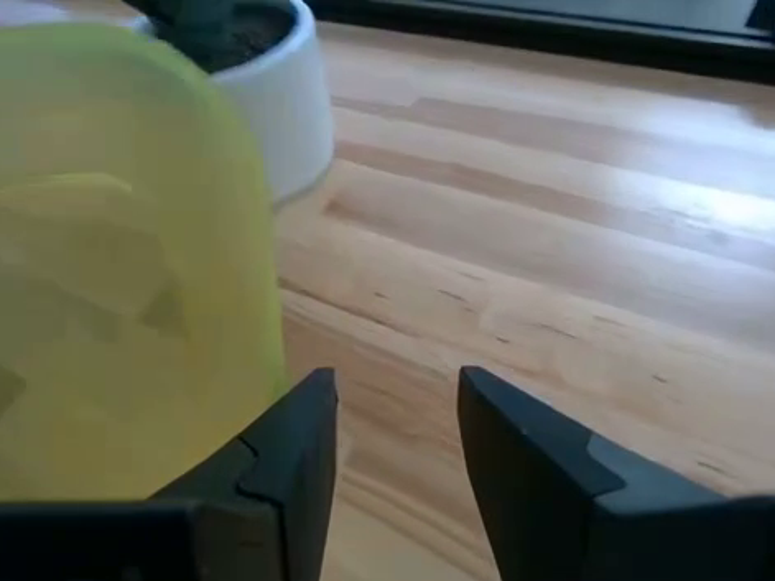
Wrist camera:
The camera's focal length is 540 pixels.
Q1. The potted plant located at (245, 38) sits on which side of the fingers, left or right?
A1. Left.

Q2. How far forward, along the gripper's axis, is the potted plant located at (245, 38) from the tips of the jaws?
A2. Approx. 17.8 cm.

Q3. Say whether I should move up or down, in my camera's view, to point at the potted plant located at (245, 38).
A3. Up.

